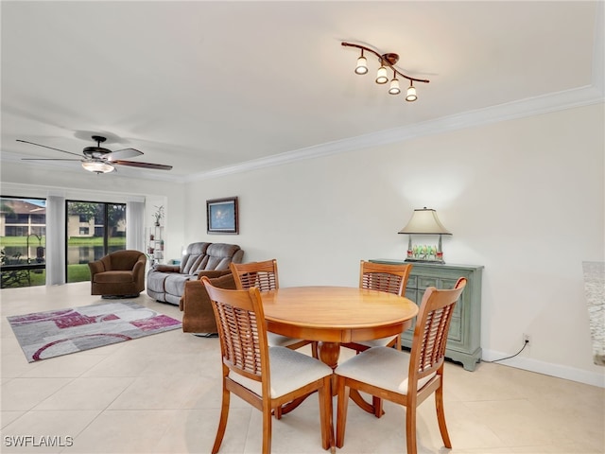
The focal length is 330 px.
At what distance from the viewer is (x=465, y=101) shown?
9.67 ft

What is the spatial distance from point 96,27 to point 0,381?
276cm

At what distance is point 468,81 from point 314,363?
240 centimetres

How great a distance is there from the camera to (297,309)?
6.22 feet

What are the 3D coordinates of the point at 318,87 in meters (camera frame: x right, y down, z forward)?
(0.13, -1.16, 2.71)

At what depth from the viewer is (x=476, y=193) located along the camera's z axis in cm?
322

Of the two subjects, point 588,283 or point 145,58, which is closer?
point 588,283

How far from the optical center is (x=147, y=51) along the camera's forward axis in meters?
2.16

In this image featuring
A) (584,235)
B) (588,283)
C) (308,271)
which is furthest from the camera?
(308,271)

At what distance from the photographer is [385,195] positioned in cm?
388

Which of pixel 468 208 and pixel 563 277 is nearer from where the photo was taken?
pixel 563 277

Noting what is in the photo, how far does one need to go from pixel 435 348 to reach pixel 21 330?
15.2 ft

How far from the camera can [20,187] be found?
20.7 feet

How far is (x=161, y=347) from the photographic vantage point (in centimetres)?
339

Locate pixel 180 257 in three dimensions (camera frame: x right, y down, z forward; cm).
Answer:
(-264, 66, 703)

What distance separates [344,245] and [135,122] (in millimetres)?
2836

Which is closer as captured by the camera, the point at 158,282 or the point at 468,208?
the point at 468,208

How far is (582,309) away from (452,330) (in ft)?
3.36

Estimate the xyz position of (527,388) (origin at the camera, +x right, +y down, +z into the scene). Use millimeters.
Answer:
(1771, 1266, 2557)

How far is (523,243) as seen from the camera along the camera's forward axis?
9.69ft

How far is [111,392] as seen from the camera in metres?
2.46

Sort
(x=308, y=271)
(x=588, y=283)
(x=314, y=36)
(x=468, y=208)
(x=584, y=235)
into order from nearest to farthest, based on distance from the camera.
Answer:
(x=588, y=283) < (x=314, y=36) < (x=584, y=235) < (x=468, y=208) < (x=308, y=271)

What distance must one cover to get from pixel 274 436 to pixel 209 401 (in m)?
0.63
